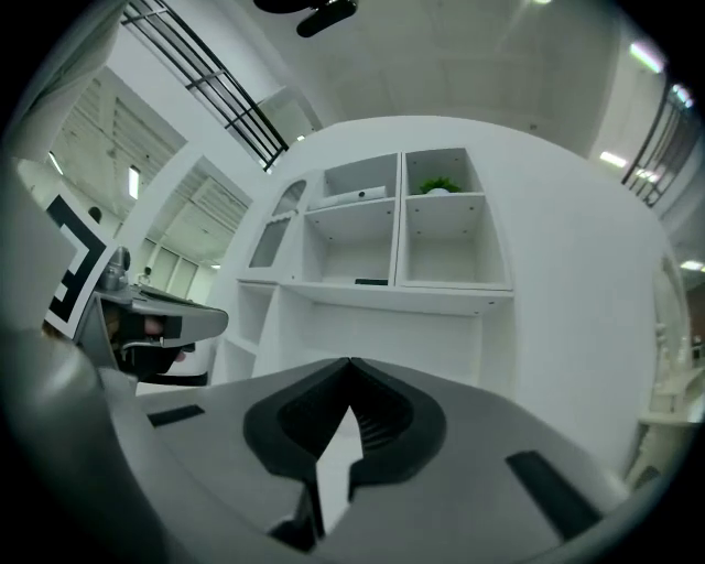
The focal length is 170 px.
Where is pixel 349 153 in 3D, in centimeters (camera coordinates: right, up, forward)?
(-3.7, 107.3, 124.2)

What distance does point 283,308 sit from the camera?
58.4cm

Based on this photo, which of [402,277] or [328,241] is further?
[328,241]

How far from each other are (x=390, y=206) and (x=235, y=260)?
135.7cm

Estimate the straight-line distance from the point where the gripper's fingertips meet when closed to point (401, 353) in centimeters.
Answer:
51.9

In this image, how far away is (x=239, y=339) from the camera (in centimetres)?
60.2

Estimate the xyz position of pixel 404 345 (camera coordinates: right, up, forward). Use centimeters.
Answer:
(18.0, -23.9, 55.3)

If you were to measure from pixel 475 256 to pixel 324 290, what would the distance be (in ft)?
1.866

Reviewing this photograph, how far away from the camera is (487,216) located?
0.404 metres

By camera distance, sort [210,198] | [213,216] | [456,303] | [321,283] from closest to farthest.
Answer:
[456,303] < [321,283] < [210,198] < [213,216]

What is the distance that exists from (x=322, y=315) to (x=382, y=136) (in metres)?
1.565

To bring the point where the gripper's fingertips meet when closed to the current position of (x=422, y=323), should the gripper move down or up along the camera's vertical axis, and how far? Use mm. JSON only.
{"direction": "down", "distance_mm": 109}

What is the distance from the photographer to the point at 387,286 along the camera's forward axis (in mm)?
414

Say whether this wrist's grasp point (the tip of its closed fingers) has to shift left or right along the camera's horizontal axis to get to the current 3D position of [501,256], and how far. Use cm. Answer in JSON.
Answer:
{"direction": "right", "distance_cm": 36.9}

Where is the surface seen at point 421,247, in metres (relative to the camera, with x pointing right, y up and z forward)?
(0.286, 0.130, 0.674)

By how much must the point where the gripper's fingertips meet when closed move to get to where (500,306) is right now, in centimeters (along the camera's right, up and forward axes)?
(38.9, -2.2, 24.2)

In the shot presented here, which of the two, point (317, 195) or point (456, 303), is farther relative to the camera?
point (317, 195)

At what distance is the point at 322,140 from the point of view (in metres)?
1.698

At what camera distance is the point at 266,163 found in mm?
1941

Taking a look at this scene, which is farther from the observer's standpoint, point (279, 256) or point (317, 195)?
point (317, 195)

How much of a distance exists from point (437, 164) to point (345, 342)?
2.794 ft

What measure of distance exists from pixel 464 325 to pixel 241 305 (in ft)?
2.985

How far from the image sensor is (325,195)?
2.633ft

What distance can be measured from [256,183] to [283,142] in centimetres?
110.7

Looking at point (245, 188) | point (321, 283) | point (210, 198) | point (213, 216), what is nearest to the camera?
point (321, 283)

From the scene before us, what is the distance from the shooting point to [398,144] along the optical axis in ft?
3.479

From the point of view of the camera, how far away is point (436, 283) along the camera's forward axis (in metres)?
0.373
